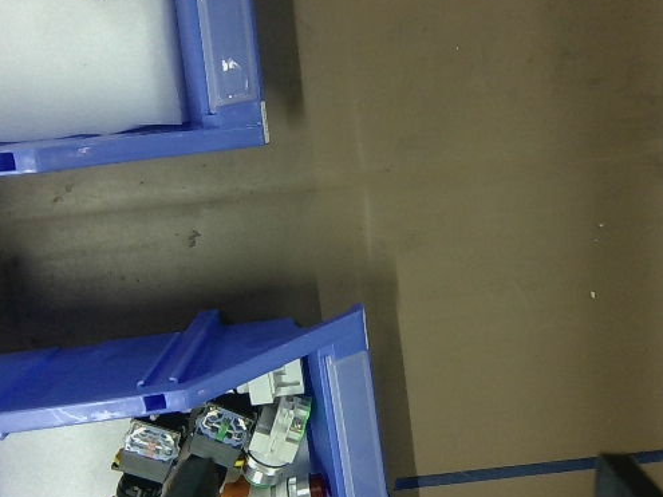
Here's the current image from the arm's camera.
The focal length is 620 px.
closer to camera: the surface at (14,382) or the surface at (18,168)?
It looks like the surface at (18,168) is nearer.
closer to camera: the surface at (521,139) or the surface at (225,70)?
It looks like the surface at (225,70) is nearer.
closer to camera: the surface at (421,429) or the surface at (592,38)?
It looks like the surface at (592,38) is nearer.
